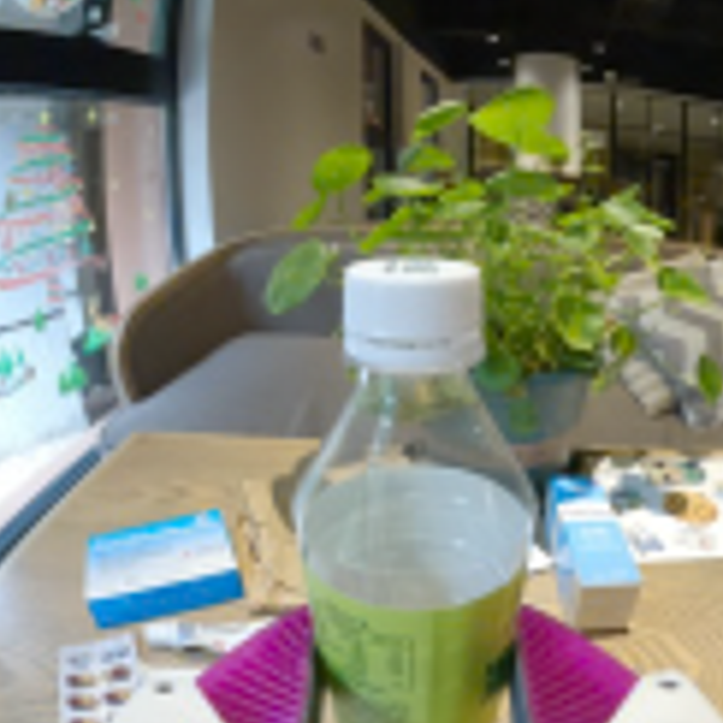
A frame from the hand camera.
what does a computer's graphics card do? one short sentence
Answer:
it renders the images and video that show up on your screen.
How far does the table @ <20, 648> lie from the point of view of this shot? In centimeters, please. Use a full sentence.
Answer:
The estimated depth of the table @ <20, 648> from the camera is 23.9 cm.
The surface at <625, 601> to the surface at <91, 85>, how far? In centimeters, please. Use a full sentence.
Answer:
The 3D distance between the surface at <625, 601> and the surface at <91, 85> comes to 150.3 cm.
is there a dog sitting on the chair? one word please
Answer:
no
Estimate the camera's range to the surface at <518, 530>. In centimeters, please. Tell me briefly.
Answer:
The surface at <518, 530> is at a depth of 10.2 cm.
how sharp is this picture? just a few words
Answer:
pretty blurry and low-res
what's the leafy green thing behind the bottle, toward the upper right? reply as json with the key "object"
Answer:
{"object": "potted plant"}
